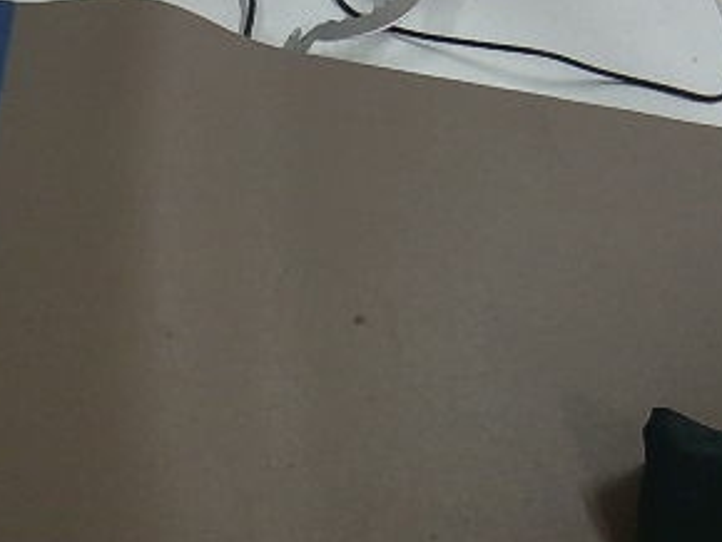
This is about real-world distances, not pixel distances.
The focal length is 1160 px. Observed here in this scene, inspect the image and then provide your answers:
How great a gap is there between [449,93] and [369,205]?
0.071 metres

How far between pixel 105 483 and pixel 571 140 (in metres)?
0.226

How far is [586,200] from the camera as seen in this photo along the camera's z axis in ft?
1.370

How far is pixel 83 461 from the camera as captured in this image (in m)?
0.294

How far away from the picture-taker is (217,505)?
0.981 ft

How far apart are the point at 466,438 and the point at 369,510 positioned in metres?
0.041

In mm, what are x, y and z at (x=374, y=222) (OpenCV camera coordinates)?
(4, -16, 379)

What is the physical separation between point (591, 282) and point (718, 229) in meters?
0.065

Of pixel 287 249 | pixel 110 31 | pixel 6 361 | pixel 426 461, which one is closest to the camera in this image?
pixel 6 361

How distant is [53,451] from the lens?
11.54 inches

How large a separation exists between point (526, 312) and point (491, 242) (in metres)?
0.028

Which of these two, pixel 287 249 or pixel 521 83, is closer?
pixel 287 249

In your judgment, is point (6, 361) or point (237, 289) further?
point (237, 289)

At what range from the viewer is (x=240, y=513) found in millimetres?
300

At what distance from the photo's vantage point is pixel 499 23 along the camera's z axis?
65.4 centimetres

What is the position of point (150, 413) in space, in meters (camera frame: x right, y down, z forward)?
(-0.057, 0.039, 0.309)

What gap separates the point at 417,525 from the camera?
12.39 inches

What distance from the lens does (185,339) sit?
0.327 metres

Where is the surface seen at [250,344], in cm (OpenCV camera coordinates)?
(-3.2, 2.1, 33.4)

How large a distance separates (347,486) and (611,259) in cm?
13.9

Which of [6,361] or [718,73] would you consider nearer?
[6,361]

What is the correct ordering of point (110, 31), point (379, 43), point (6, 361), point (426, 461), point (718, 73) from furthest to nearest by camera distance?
1. point (718, 73)
2. point (379, 43)
3. point (110, 31)
4. point (426, 461)
5. point (6, 361)

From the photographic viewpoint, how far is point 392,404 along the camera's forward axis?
13.26 inches
